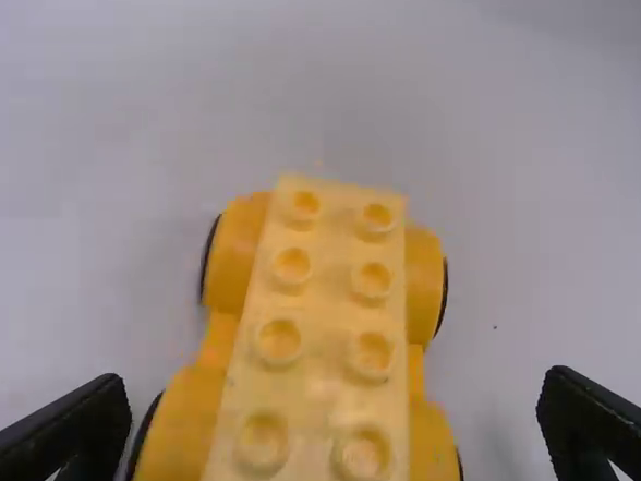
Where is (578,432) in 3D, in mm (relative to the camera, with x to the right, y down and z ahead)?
(49, 37, 79)

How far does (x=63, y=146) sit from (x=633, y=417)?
0.594 ft

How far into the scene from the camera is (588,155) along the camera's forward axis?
192 millimetres

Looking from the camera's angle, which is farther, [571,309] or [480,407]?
[571,309]

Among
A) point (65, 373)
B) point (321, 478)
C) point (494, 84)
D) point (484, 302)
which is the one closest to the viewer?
point (321, 478)

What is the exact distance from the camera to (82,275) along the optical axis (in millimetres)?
126

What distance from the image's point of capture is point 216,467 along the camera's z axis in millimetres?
66

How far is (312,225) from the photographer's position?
0.10m

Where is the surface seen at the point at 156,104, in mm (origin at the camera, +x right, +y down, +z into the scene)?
(-68, -56, 177)

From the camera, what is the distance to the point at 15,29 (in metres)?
0.20

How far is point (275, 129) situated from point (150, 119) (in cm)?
4.9

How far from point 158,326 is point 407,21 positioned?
22.6cm

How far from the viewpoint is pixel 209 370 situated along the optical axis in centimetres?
8.7

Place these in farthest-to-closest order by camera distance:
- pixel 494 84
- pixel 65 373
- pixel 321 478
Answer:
pixel 494 84, pixel 65 373, pixel 321 478

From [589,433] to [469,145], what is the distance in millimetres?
135

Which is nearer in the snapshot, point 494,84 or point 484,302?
point 484,302

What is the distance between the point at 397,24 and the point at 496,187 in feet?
0.44

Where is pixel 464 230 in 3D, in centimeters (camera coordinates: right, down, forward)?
(5.3, -0.4, 15.4)

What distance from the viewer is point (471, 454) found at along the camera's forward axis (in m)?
0.11

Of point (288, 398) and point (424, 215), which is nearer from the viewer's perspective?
point (288, 398)

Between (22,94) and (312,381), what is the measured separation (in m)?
0.17

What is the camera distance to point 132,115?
17.1 centimetres

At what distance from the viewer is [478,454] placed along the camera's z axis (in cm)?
10.8
